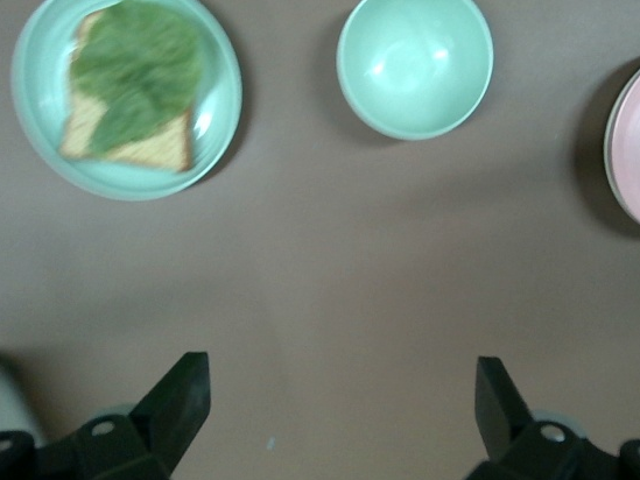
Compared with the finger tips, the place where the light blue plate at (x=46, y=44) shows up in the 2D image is higher.
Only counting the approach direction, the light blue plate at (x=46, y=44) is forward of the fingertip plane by 26.2cm.
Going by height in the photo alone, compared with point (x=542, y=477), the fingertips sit higher.
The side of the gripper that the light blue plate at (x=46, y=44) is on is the left.
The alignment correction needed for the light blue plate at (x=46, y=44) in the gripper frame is 28.8cm to the left and 19.1cm up.
